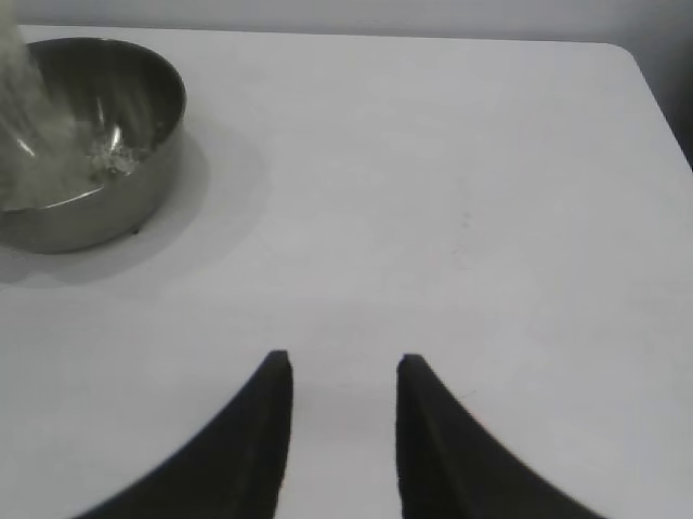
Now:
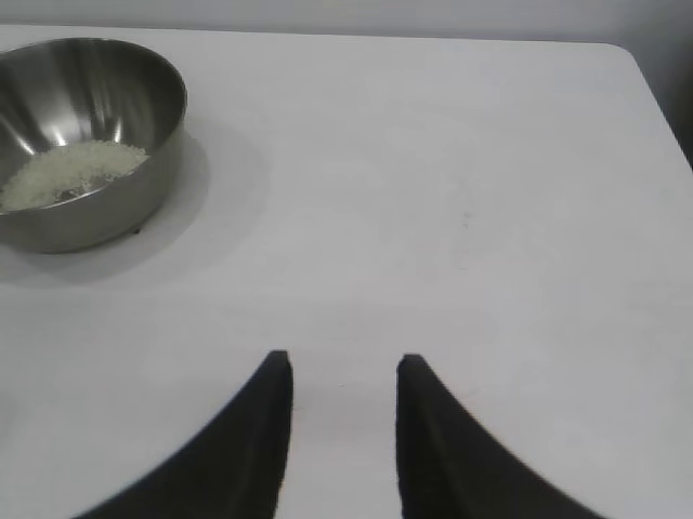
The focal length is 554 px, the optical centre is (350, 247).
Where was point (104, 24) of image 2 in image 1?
[104, 24]
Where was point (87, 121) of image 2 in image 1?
[86, 122]
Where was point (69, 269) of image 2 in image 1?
[69, 270]
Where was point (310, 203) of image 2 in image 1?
[309, 203]
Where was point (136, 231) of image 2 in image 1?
[135, 232]
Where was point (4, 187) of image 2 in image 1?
[3, 187]
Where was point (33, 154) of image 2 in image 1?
[32, 154]
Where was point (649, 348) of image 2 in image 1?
[648, 348]
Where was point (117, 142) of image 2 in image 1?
[116, 142]
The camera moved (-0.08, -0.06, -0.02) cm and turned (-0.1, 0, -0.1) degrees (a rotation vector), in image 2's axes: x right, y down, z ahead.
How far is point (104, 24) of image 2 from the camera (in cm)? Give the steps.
Same point in image 1: (104, 24)
Lens distortion: small
With the camera's turn undone = (104, 24) rotated by (0.1, 0, 0.1) degrees = (104, 22)
Parallax in y = 22 − 24 = -2 px, too small to triangulate
Depth ≈ 70.7 cm
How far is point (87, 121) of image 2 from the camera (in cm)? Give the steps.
Same point in image 1: (86, 122)
Lens distortion: small
With the camera's turn undone = (86, 122) rotated by (0.1, 0, 0.1) degrees = (86, 121)
Parallax in x = 86 − 87 = -1 px, too small to triangulate
Depth ≈ 49.3 cm
